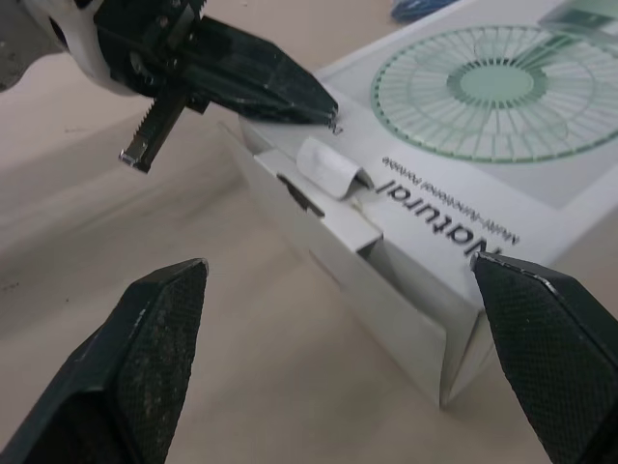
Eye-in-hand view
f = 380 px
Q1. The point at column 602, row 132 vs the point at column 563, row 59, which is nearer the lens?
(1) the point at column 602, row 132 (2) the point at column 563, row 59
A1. 1

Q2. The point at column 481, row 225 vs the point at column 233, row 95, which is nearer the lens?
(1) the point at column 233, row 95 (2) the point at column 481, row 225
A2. 2

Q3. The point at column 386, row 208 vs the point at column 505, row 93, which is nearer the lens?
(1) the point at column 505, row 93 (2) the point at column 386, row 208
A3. 2

